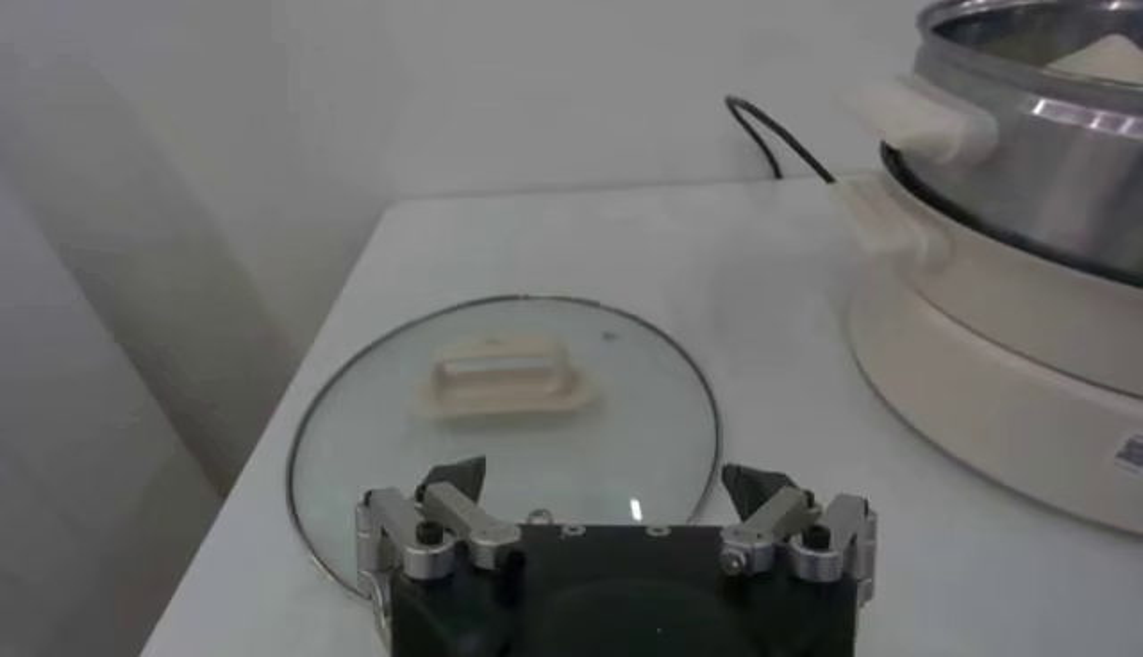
The physical length of the white handle comes to roughly 10 centimetres.
To grasp the white handle, the gripper must open about 5 centimetres.
Seen from the camera, of the white handle and the steamer the further one is the white handle.
Taking depth into account, the steamer seen at (1017,163) and the white handle seen at (504,382) are 29 centimetres apart.
